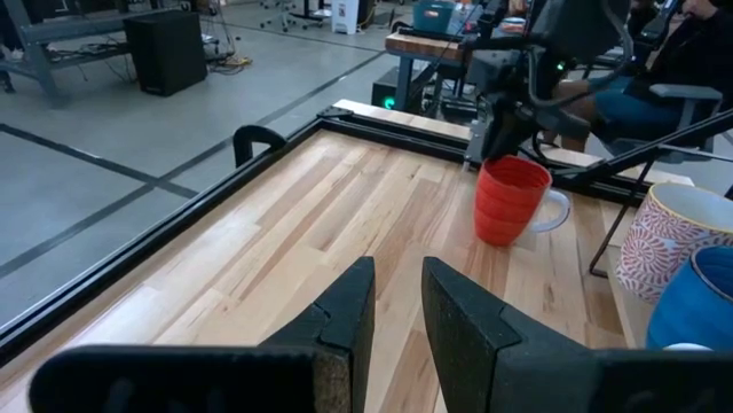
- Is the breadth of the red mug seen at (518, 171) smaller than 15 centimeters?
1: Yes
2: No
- 1
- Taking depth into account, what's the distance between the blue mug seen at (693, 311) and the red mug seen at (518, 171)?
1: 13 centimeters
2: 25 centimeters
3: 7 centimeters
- 2
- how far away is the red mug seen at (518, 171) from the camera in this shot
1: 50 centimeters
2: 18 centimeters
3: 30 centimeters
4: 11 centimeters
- 1
